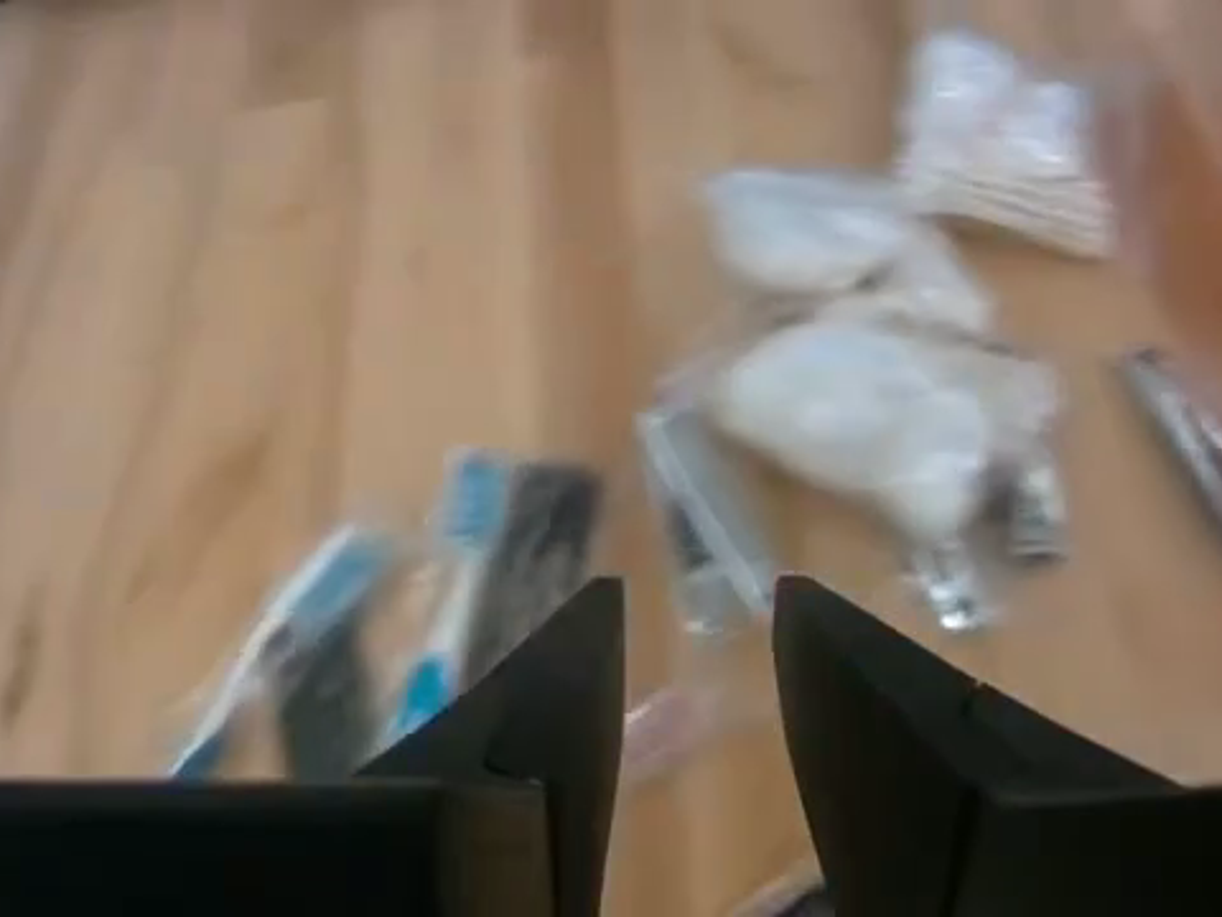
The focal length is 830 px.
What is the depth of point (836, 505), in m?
0.26
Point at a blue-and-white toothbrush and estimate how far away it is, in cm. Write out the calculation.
Position in the image: (339, 574)
Edges: (172, 764), (375, 533)
Size in pixels = sqrt((375 - 172)^2 + (764 - 533)^2) = 308 px
Actual size ≈ 9.1 cm
Depth = focal length * actual size / size in pixels = 830 * 9.1 / 308 = 24.5 cm
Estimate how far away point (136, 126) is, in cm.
37.2
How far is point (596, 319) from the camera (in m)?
0.30
